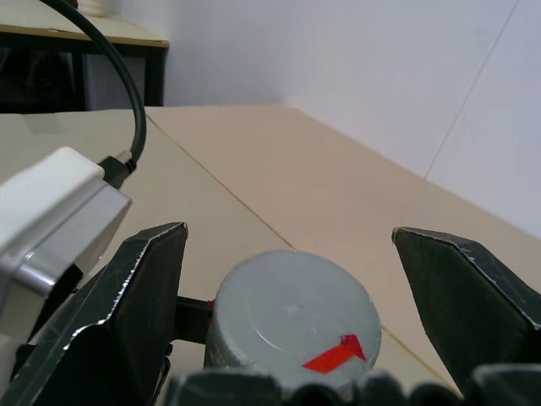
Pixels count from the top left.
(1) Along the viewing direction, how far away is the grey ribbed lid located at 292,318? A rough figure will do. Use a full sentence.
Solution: The range from the camera to the grey ribbed lid located at 292,318 is 0.09 m.
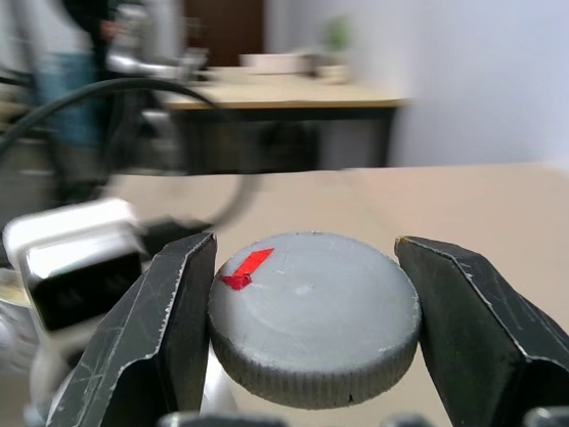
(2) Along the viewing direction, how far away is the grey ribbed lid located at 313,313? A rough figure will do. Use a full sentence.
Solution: The range from the camera to the grey ribbed lid located at 313,313 is 0.08 m.
